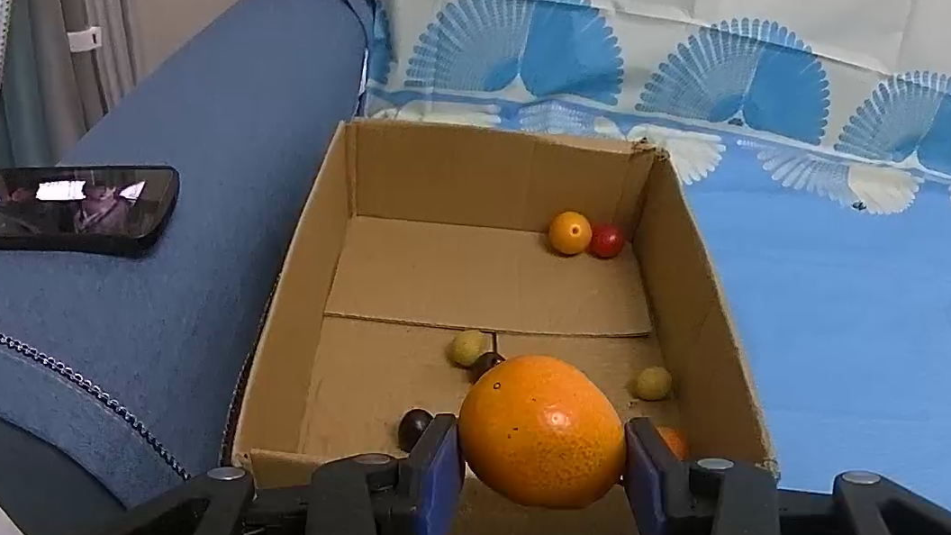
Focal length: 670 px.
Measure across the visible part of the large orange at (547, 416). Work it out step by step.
True size ≈ 3.3 cm
Edges: (518, 503), (567, 361)
Size in the image = √((567 − 518)² + (503 − 361)²) = 150 px
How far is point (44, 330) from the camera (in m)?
0.288
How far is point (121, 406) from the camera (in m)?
0.296
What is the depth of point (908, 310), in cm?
65.4
